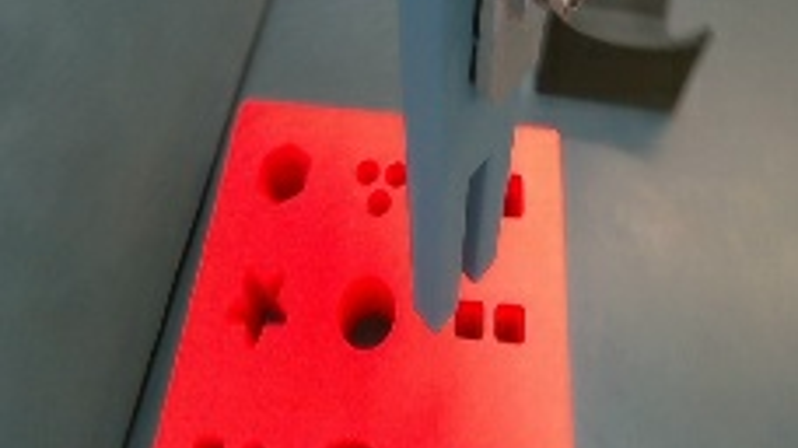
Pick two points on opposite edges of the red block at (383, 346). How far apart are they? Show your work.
Actual span: about 22.4 cm
Opposite edges: (183, 346), (565, 346)
Span in pixels = 565 - 183 = 382 px
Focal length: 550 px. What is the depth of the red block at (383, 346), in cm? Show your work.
Depth = focal length * actual span / span in pixels = 550 * 22.4 / 382 = 32.3 cm
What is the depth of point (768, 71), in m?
0.48
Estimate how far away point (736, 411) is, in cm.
36.0
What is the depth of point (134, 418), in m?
0.35
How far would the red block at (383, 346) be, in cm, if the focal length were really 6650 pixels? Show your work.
Depth = focal length * actual span / span in pixels = 6650 * 22.4 / 382 = 389.9 cm
